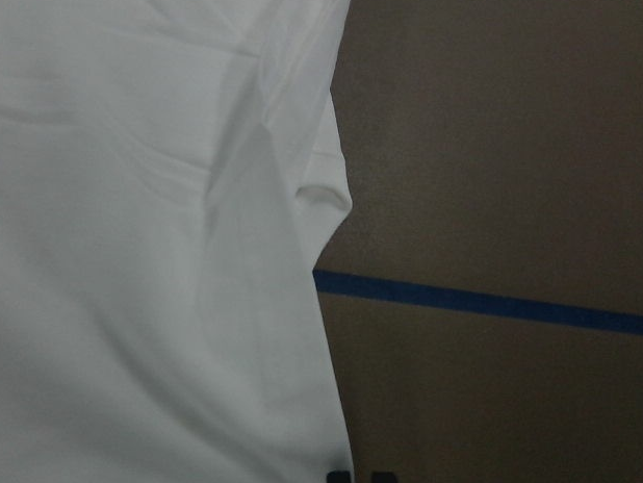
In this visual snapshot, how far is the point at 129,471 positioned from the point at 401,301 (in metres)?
0.12

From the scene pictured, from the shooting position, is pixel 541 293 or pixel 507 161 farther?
pixel 507 161

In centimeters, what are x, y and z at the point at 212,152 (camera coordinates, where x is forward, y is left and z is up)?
(21.3, 4.8, 3.9)

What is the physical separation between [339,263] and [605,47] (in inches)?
10.24

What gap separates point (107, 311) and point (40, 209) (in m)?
0.05

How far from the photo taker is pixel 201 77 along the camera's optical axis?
232mm

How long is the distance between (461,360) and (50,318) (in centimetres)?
16.1

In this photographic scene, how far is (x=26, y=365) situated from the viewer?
15.8 centimetres

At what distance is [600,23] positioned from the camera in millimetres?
337

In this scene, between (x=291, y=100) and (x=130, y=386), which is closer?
(x=130, y=386)

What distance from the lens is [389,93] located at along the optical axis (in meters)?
0.26

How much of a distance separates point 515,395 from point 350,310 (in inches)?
3.16

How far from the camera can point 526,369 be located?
0.21 metres

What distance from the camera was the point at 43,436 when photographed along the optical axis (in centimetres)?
15.5

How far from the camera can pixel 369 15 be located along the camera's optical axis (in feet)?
0.93

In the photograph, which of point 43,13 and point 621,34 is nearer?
point 43,13

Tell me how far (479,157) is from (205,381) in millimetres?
180

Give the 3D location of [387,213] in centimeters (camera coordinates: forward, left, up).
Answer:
(22.9, -3.1, 1.3)

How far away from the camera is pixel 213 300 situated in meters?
0.18

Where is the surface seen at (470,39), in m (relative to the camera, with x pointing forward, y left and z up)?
(0.297, -0.092, 0.125)

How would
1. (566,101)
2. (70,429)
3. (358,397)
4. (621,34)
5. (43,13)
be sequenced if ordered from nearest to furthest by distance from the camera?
(70,429), (358,397), (43,13), (566,101), (621,34)

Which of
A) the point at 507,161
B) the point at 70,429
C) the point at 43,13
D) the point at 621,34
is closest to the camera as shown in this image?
the point at 70,429

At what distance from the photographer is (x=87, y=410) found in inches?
6.23
